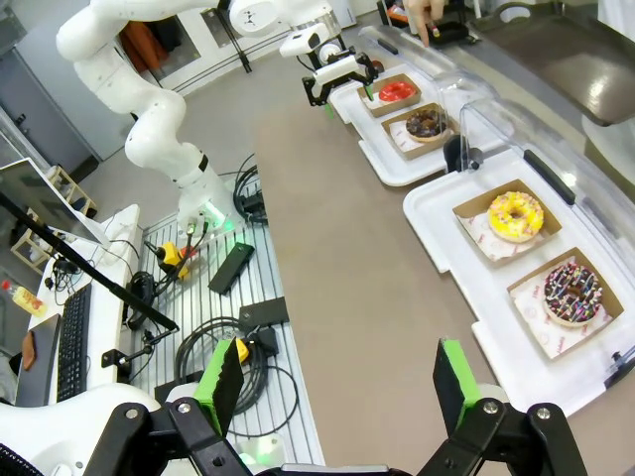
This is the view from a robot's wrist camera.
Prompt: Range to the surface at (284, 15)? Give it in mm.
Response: 544 millimetres

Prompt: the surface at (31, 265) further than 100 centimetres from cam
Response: yes

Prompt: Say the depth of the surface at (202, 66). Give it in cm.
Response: 378.6 centimetres

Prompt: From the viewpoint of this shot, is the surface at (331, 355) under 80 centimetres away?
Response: yes

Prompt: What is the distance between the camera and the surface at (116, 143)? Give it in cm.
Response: 406.3 centimetres

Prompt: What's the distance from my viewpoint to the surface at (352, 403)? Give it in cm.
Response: 47.5 centimetres

